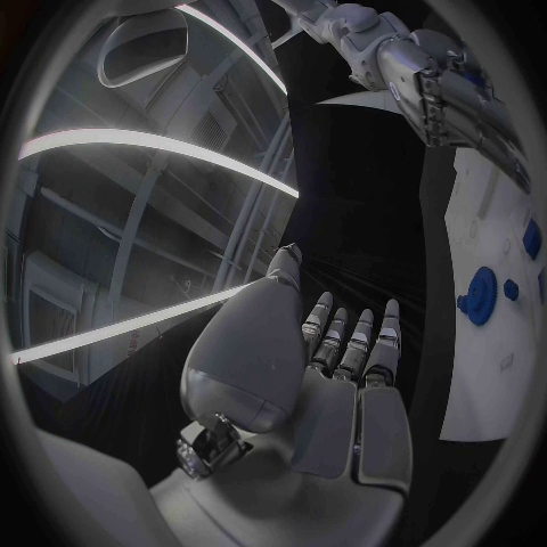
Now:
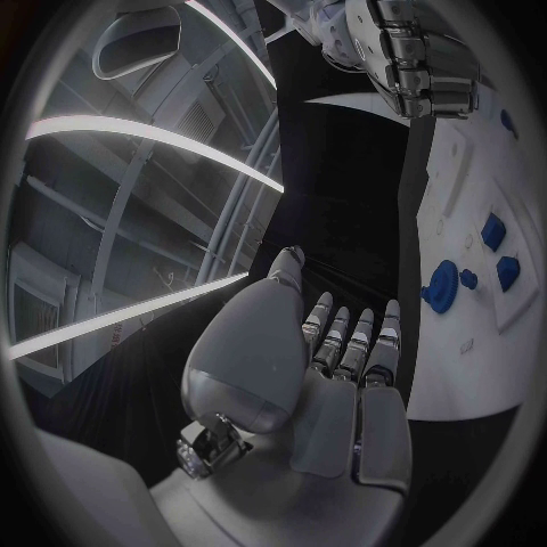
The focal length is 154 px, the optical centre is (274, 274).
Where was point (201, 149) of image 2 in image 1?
[214, 158]
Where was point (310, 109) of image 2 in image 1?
[322, 111]
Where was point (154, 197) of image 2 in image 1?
[170, 207]
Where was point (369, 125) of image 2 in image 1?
[383, 123]
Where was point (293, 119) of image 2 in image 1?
[305, 122]
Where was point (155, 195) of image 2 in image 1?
[171, 205]
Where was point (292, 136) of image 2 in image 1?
[305, 139]
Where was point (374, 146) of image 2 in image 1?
[389, 144]
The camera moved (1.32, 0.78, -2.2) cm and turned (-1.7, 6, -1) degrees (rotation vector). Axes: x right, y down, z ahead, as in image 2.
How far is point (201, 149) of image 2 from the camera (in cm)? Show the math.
Same point in image 1: (214, 158)
Lens distortion: too large to triangulate
Estimated depth: about 128.3 cm
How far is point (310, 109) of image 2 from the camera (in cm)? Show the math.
Same point in image 1: (322, 111)
Lens distortion: too large to triangulate
Estimated depth: about 93.7 cm
